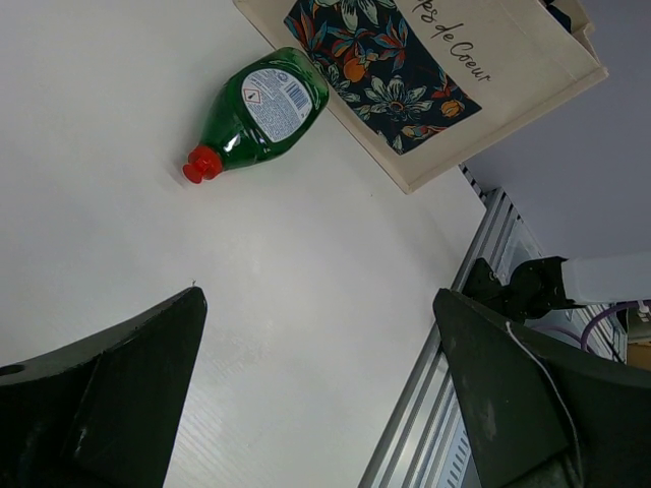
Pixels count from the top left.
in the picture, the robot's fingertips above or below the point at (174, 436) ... above
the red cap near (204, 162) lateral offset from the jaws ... 10.7 cm left
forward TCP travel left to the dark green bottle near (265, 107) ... 28.5 cm
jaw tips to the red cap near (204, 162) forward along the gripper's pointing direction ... 20.1 cm
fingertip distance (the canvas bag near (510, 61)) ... 39.3 cm
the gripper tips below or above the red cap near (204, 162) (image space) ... below
